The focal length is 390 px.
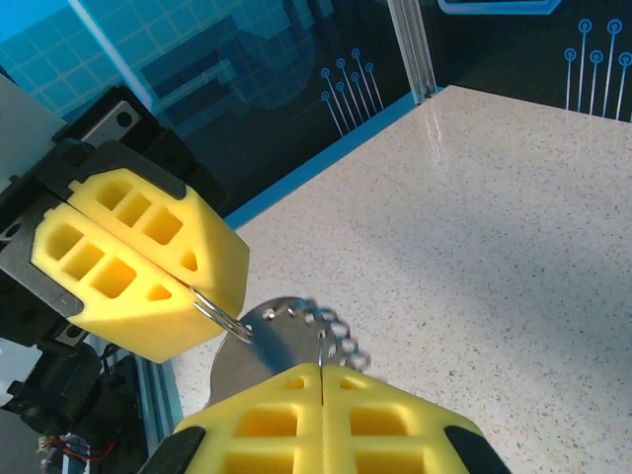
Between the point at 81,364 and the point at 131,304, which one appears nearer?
the point at 131,304

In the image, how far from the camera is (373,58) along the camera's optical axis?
0.776 m

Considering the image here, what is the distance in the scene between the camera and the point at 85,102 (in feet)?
1.954

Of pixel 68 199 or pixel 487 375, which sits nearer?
pixel 68 199

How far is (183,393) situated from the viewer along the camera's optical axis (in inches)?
19.54

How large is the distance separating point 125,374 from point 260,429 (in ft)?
1.878

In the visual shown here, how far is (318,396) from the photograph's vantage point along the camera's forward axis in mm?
74

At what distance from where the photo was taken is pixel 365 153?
72.8 cm

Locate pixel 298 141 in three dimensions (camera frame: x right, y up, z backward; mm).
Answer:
(-38, 202, -787)

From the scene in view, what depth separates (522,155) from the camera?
55.9cm

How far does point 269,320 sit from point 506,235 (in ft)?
1.422

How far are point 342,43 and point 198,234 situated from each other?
28.73 inches

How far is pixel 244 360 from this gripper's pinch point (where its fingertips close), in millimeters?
32

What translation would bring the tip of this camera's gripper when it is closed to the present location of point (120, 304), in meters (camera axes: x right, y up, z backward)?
(-0.055, 0.017, -0.012)

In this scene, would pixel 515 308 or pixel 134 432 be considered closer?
pixel 515 308

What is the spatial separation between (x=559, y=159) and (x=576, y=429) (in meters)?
0.360

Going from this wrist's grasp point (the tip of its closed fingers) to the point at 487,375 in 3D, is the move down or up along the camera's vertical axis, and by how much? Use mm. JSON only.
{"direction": "down", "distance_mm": 94}

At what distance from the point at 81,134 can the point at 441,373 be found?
0.365 meters

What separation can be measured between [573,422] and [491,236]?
22.6 centimetres

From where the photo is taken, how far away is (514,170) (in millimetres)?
544

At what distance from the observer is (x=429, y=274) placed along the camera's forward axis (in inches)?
18.84

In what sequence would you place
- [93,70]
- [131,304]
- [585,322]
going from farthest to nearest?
[93,70] → [585,322] → [131,304]

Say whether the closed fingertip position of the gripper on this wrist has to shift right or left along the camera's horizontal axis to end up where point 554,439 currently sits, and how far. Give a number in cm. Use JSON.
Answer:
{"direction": "right", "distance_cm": 19.2}

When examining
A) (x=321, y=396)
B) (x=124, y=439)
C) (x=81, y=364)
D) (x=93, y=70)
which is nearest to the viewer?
(x=321, y=396)

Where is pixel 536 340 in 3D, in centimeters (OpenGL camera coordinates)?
(21.3, -9.6, -37.2)

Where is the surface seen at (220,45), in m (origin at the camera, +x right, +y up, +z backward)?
(-0.162, 0.327, -0.644)

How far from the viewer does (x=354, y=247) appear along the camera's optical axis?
1.852 ft
